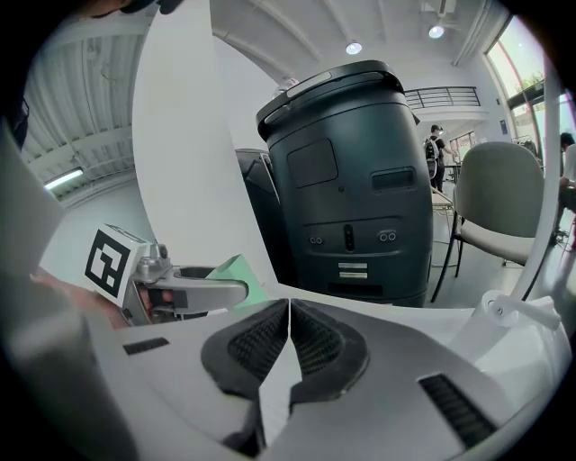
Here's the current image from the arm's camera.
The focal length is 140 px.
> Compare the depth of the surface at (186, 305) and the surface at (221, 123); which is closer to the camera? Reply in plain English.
The surface at (186, 305) is closest.
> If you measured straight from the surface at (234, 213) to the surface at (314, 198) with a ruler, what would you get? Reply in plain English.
Around 24.5 cm.
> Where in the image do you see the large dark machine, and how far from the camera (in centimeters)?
(346, 181), 35.1 cm
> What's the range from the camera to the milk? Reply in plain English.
This photo doesn't show any milk.
